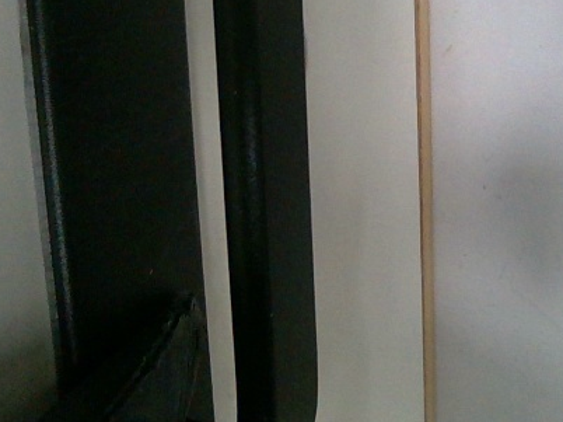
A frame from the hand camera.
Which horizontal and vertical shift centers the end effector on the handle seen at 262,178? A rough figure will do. The move is 23 millimetres to the left and 27 millimetres up.
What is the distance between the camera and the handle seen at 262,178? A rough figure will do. Roughly 83 millimetres from the viewpoint.
